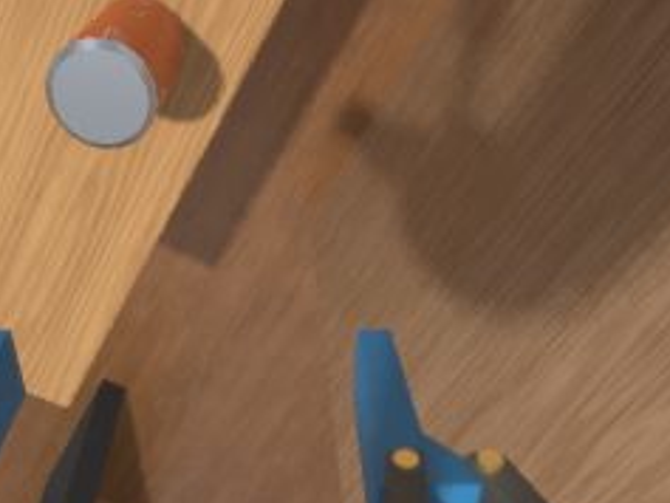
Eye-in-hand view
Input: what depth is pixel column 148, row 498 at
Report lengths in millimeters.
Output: 1581 millimeters.
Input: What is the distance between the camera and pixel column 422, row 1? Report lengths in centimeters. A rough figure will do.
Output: 114 centimeters.
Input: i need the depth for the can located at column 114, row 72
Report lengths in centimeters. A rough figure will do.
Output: 34 centimeters.
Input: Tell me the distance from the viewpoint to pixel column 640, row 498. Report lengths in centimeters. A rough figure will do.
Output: 41 centimeters.
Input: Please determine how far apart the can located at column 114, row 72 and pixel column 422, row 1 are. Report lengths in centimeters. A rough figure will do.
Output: 89 centimeters.
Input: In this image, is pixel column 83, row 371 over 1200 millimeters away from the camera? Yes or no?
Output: No.
